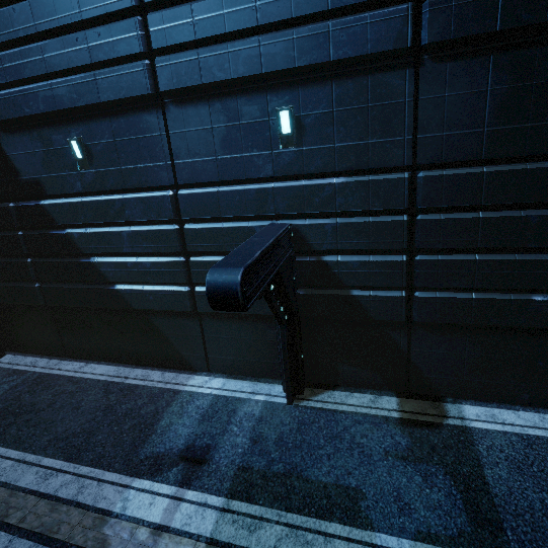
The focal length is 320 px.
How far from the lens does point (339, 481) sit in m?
7.01

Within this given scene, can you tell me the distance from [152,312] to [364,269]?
6796 millimetres

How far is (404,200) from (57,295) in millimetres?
11362

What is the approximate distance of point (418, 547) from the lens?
581 centimetres

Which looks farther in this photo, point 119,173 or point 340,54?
point 119,173

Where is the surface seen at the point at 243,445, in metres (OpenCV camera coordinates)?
(-0.73, 4.08, 8.07)

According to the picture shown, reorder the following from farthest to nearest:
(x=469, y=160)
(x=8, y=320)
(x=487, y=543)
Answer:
(x=8, y=320) > (x=469, y=160) > (x=487, y=543)

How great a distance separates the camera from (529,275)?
7.03m

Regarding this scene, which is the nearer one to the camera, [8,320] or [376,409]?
[376,409]

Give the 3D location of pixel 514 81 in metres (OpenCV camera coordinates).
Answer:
(4.62, -3.72, 6.05)

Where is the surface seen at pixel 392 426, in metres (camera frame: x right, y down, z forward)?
(2.88, 3.69, 8.16)

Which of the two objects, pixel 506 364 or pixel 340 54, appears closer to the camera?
pixel 340 54

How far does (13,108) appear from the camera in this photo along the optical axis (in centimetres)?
900

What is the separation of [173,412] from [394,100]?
31.5 feet

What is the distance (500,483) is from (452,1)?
924 centimetres

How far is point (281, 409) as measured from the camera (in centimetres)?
903

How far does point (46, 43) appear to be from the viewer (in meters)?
8.03

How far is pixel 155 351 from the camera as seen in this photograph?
11126 mm

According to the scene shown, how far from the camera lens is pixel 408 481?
271 inches

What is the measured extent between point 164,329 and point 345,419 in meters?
6.11

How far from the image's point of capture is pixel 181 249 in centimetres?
921

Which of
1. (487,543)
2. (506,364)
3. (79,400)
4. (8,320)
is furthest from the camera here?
(8,320)

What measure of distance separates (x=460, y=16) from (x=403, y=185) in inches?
125
